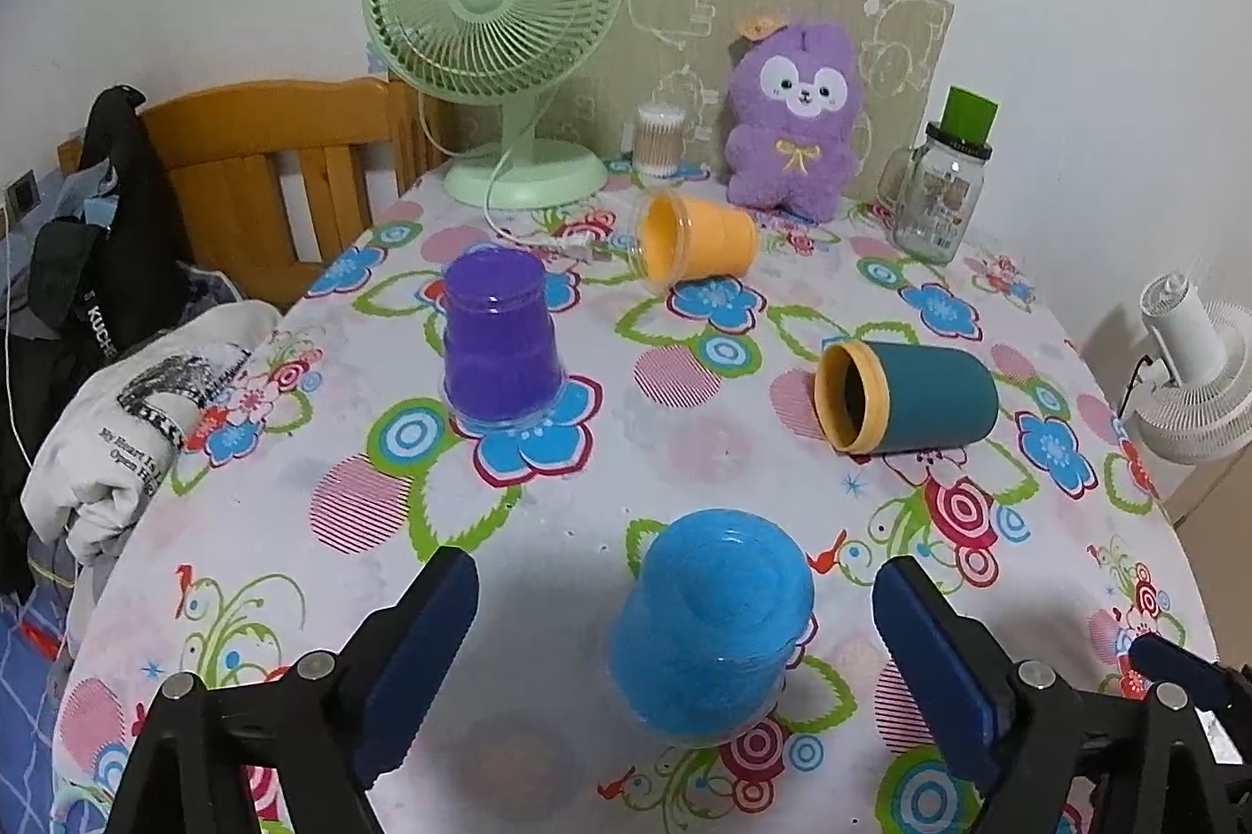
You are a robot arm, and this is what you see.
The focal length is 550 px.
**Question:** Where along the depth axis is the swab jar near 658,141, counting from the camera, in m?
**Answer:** 0.551

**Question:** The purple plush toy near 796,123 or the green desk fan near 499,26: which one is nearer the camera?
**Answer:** green desk fan

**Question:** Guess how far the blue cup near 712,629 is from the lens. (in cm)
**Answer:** 14.5

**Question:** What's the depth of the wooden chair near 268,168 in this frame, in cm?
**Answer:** 57.6

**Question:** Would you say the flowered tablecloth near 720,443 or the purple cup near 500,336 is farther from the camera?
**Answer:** flowered tablecloth

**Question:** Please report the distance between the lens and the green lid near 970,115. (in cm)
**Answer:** 41.5

